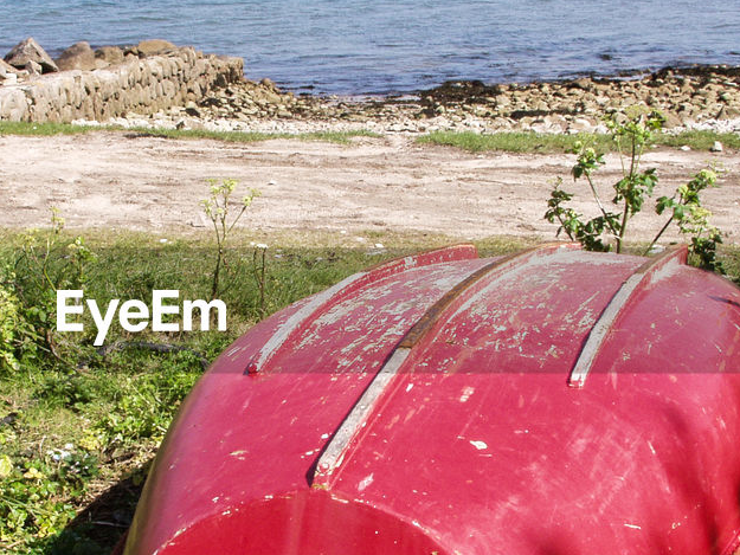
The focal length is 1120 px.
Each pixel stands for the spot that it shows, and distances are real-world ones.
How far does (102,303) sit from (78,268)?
0.94 feet

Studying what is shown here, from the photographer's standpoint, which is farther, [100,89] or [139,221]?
[100,89]

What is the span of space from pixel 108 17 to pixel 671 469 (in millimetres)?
34954

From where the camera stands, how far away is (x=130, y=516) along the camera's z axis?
4.60 metres

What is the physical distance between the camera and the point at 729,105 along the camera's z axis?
67.1 feet

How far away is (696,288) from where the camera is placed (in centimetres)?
465

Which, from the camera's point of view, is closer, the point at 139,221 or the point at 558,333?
the point at 558,333

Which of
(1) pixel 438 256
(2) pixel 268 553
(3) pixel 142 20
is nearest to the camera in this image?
(2) pixel 268 553

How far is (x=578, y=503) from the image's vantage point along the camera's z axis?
3064 mm

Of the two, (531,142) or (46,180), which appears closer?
(46,180)

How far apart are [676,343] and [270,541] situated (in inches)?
71.9

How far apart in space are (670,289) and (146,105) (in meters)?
17.5

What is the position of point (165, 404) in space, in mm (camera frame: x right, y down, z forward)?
(-1020, 631, 5505)

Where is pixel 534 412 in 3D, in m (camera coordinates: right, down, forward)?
(0.46, 0.39, 3.27)

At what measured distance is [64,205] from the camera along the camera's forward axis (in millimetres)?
10221

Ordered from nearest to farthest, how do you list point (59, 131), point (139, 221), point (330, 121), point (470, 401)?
point (470, 401), point (139, 221), point (59, 131), point (330, 121)

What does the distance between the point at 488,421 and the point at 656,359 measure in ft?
2.84

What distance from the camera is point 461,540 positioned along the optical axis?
8.91ft

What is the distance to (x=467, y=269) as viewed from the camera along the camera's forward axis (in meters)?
4.46

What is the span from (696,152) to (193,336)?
8806 millimetres

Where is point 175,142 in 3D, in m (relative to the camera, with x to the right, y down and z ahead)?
(-2.42, -1.68, 13.84)

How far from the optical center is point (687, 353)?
12.9 ft

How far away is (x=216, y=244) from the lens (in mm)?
8944
